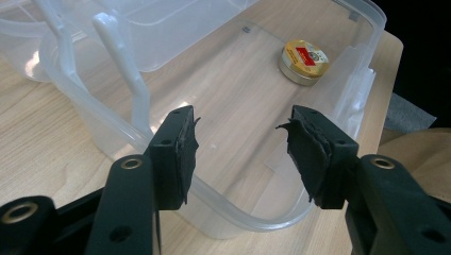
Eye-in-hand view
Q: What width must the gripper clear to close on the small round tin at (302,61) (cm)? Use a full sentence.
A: From the image, the width of the small round tin at (302,61) is estimated at 6 centimetres.
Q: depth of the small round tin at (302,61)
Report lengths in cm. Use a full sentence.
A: In camera coordinates, the small round tin at (302,61) has a depth of 32 centimetres.
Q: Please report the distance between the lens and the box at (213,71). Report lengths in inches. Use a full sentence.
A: The box at (213,71) sits 12 inches from the camera.
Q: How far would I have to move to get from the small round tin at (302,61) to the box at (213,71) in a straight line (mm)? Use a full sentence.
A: The straight-line distance between the small round tin at (302,61) and the box at (213,71) is 124 millimetres.
